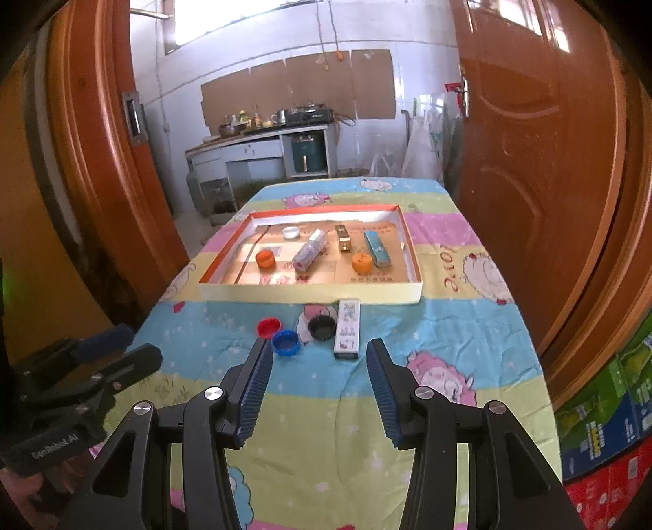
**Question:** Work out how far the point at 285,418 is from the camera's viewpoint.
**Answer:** 20.3 centimeters

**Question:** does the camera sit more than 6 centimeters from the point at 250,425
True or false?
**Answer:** True

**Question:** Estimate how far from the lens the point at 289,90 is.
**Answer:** 170.5 centimeters

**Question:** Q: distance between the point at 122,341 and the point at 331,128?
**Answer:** 181.1 centimeters

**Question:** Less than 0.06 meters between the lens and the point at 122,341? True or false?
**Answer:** False

